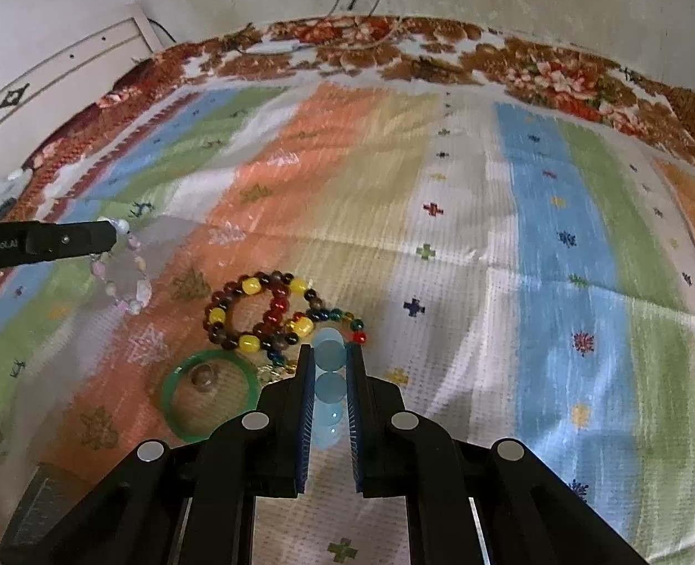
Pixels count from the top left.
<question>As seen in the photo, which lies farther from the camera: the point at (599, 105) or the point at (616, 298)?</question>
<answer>The point at (599, 105).</answer>
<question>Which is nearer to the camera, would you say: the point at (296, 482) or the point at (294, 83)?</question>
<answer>The point at (296, 482).</answer>
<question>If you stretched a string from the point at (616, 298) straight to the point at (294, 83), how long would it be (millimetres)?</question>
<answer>Roughly 646 mm.</answer>
